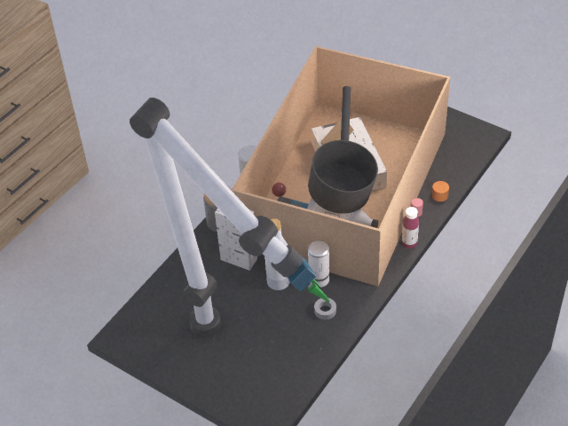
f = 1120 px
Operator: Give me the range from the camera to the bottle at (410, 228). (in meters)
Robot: 2.9 m.
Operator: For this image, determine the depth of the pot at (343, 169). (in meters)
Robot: 3.0 m.
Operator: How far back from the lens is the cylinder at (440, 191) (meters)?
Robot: 3.1 m.
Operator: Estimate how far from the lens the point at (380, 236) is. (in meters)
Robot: 2.8 m.
